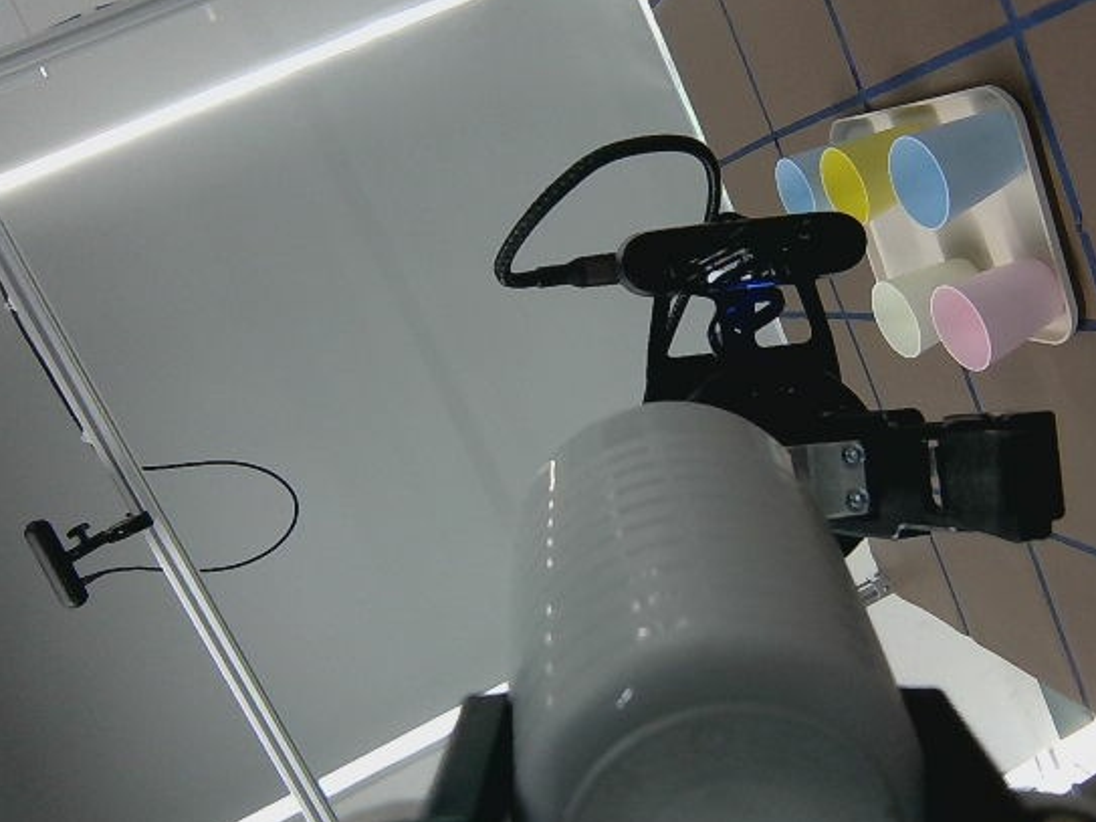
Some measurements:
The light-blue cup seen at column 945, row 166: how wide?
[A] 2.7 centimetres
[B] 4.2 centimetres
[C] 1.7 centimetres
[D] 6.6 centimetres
D
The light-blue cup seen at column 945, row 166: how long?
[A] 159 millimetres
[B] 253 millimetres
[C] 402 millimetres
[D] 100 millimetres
D
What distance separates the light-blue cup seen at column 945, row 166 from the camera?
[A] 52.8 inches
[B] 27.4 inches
B
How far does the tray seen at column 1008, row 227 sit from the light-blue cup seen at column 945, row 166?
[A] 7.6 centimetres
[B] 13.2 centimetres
B
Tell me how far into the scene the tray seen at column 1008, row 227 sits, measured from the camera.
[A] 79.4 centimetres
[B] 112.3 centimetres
A
